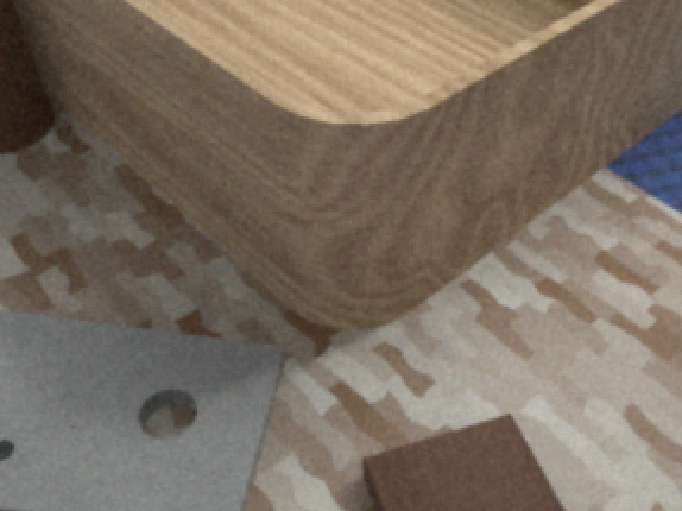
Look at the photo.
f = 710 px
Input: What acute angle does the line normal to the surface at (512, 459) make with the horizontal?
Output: 90 degrees
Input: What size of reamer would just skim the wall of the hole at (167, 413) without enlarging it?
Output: 20 mm
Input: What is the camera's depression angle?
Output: 46 degrees
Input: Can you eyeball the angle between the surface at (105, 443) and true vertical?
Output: 90 degrees
